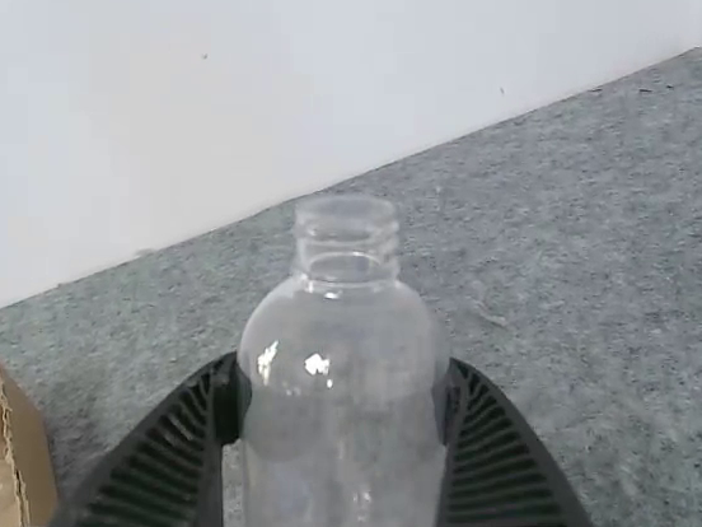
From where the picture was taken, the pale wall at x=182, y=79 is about 42.1 centimetres away.
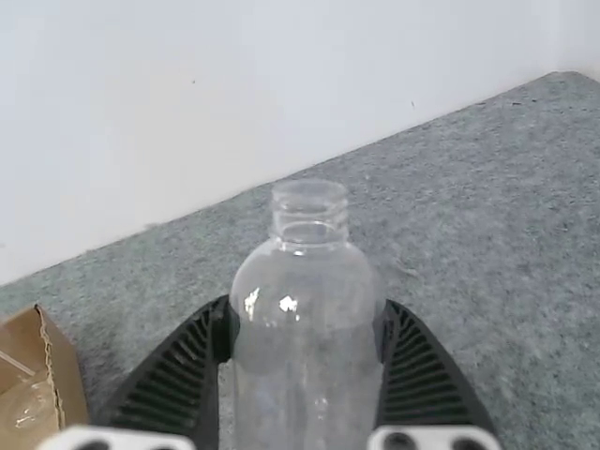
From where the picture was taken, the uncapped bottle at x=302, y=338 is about 11.6 centimetres away.
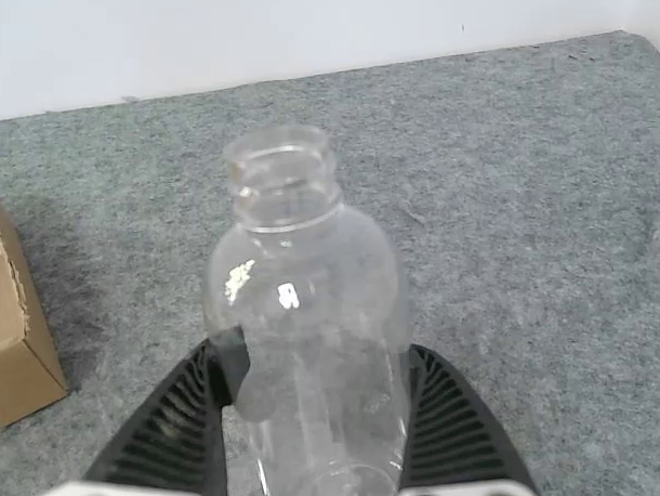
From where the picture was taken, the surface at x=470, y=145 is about 40.8 centimetres away.
